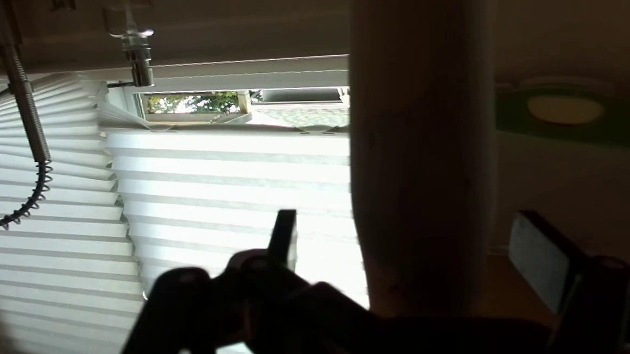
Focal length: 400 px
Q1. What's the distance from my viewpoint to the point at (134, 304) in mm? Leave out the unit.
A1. 1063

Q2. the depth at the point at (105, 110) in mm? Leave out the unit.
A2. 878

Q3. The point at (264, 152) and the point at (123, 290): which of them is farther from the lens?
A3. point at (123, 290)

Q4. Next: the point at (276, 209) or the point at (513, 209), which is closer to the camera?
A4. point at (513, 209)

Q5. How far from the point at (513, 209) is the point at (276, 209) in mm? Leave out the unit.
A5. 432

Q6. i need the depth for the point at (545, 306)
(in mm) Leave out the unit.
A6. 539

